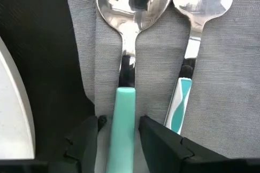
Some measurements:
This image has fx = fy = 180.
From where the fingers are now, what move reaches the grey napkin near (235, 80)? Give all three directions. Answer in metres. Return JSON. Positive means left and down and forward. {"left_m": -0.062, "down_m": -0.030, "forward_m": -0.003}
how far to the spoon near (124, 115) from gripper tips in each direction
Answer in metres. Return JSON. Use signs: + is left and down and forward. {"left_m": 0.000, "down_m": -0.010, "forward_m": -0.006}
